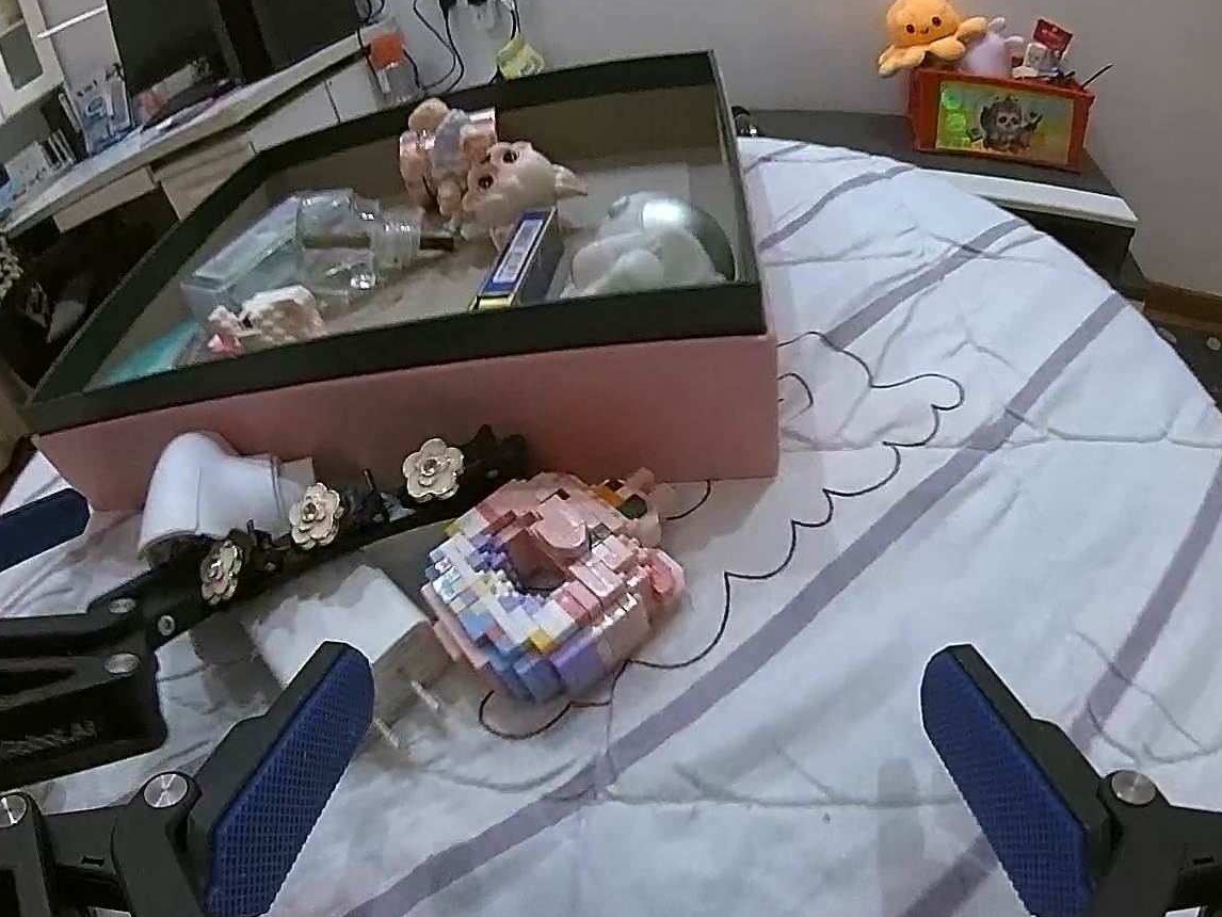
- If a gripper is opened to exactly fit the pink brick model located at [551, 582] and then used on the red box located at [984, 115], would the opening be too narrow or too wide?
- Too narrow
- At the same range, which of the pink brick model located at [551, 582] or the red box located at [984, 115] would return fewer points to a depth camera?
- The pink brick model
